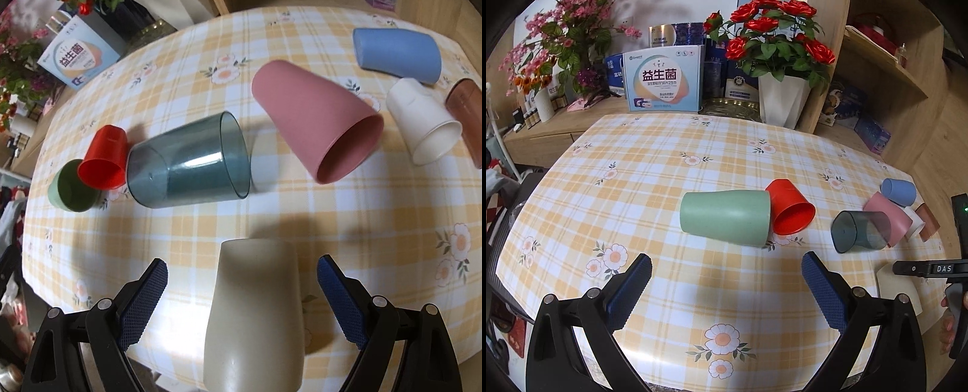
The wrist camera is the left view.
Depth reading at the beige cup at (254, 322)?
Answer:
0.093 m
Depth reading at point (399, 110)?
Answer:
0.133 m
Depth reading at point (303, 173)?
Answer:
0.176 m
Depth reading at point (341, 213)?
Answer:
0.157 m
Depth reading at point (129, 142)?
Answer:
0.255 m
